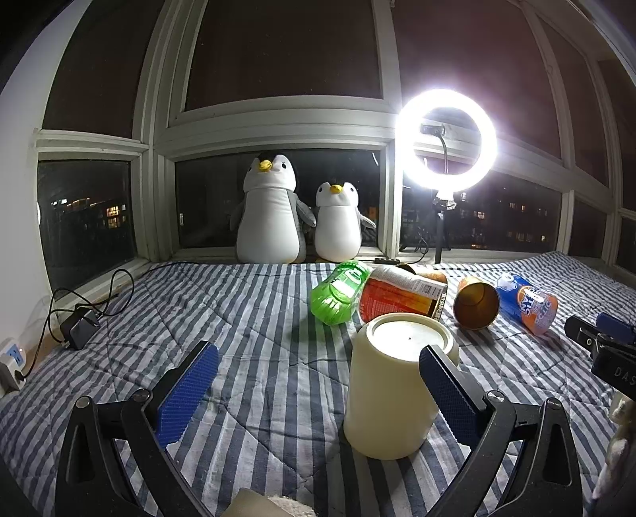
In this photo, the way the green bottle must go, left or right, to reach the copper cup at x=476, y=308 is right.
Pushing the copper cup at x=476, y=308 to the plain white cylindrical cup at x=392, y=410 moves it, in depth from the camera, closer
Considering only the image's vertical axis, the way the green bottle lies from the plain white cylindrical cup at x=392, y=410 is up.
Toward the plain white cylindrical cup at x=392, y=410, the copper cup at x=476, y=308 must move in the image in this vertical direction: down.
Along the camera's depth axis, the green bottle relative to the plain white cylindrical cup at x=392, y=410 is farther.
